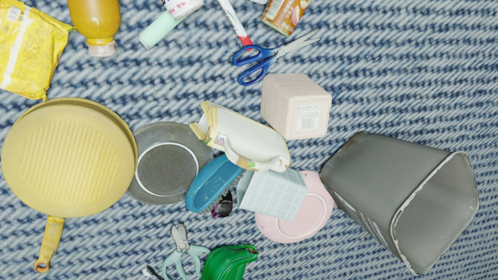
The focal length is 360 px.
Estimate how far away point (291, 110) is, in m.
0.581
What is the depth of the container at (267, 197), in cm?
68.7
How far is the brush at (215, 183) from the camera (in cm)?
65.6
